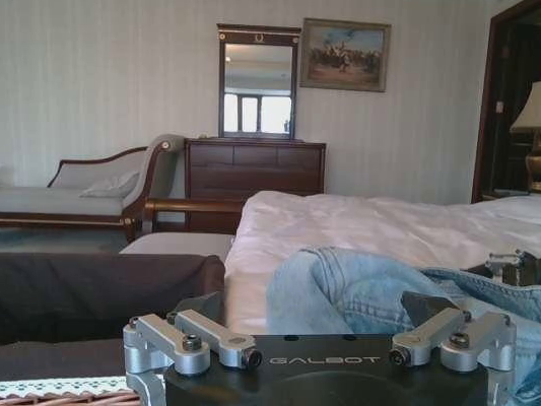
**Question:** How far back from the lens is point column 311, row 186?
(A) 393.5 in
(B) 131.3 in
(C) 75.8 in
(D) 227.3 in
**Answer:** B

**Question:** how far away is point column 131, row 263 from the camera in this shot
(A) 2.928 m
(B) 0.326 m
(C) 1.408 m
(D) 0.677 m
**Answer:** D

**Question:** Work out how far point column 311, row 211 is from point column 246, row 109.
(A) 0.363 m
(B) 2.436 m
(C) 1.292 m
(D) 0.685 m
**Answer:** B

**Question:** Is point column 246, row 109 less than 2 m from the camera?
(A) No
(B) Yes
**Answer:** A

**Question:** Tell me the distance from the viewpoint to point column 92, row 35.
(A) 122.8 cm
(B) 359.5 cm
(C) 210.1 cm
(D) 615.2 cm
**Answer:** B

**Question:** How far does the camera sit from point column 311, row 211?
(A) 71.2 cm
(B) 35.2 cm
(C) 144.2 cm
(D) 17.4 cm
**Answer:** C

